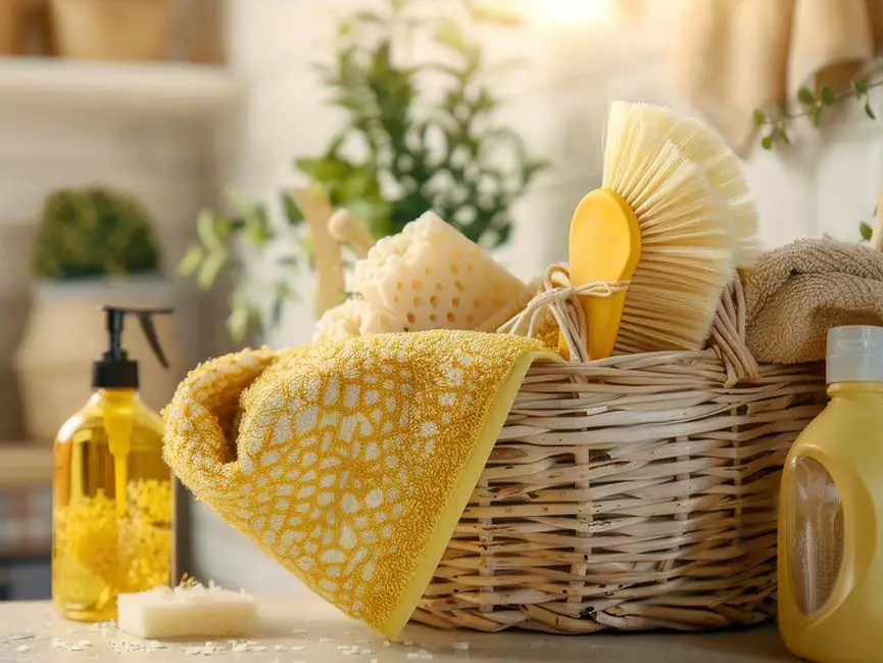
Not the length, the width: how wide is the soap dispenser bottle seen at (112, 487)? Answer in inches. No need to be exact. 3
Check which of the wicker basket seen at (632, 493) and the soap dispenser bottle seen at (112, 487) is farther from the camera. soap dispenser bottle
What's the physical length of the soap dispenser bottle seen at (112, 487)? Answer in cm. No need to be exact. 21
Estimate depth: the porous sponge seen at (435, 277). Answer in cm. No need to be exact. 115
